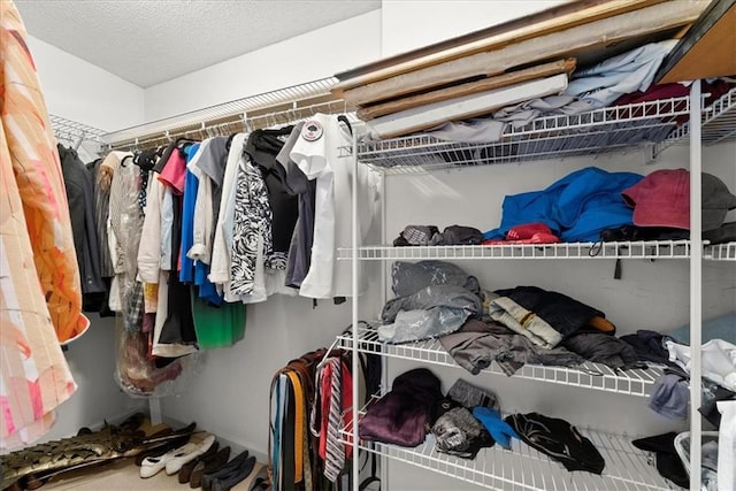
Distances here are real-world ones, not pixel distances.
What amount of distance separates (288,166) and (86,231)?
1127 mm

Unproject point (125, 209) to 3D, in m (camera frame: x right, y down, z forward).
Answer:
(-1.13, -0.17, 1.45)

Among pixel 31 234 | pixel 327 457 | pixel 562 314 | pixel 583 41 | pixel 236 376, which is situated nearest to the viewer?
pixel 31 234

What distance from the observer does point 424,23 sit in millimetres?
1218

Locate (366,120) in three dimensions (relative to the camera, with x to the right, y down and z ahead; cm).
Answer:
(-1, -39, 97)

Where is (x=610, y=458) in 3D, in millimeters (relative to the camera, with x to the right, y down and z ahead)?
(736, 647, 941)

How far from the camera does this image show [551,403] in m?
1.07

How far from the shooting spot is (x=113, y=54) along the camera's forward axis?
177 centimetres

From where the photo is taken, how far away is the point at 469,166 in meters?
1.19

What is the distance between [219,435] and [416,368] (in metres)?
1.38

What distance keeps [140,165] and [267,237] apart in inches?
32.2

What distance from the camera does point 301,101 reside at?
4.54 ft

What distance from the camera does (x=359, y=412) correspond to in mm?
1145

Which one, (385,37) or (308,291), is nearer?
(308,291)

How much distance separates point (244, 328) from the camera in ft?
5.41

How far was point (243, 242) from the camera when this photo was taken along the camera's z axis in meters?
1.14

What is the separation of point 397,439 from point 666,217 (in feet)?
3.03

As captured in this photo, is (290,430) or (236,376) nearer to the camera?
(290,430)

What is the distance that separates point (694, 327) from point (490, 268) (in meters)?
0.55

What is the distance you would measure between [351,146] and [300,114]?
607mm

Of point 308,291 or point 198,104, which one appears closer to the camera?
point 308,291

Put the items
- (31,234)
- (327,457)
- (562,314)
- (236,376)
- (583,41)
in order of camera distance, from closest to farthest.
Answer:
(31,234), (583,41), (562,314), (327,457), (236,376)

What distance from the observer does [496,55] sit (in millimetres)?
758
